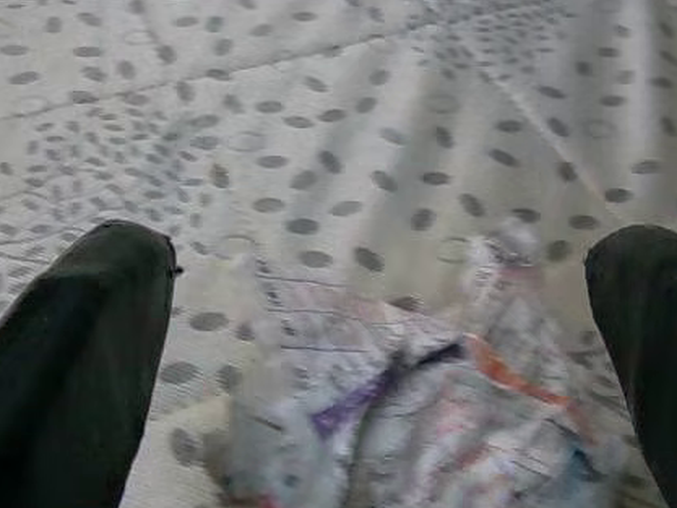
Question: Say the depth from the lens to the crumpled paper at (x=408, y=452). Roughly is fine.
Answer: Its depth is about 5 inches.

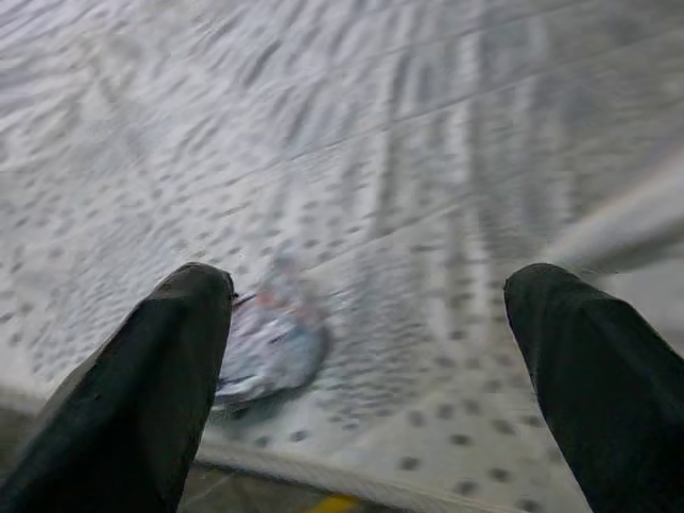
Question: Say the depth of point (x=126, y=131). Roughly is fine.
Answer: Its depth is about 14 inches.

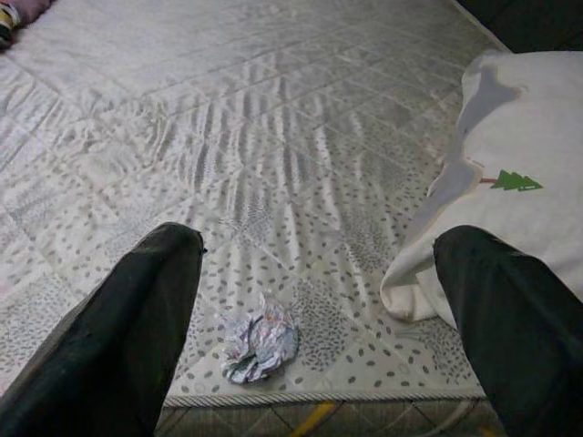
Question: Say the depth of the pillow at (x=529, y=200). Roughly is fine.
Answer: Its depth is about 15 inches.

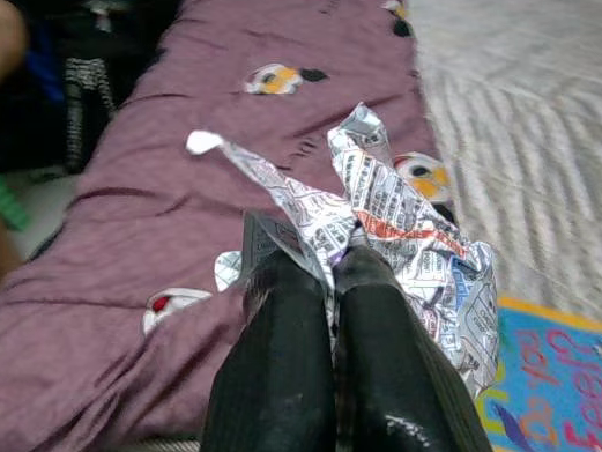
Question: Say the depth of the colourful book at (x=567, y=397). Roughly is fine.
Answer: Its depth is about 15 inches.

